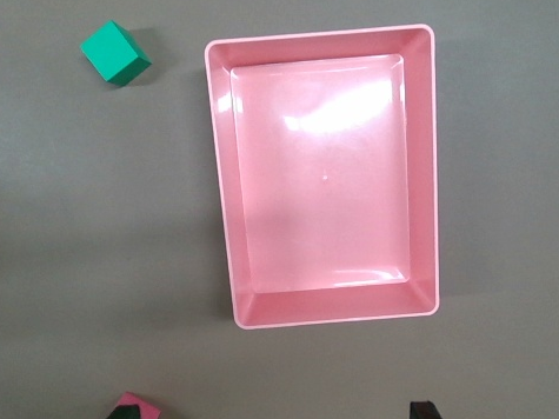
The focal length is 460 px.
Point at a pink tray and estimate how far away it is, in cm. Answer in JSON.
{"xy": [323, 117], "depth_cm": 58.0}
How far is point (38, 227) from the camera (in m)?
0.607
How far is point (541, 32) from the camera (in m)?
0.558
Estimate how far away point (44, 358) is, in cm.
65.0
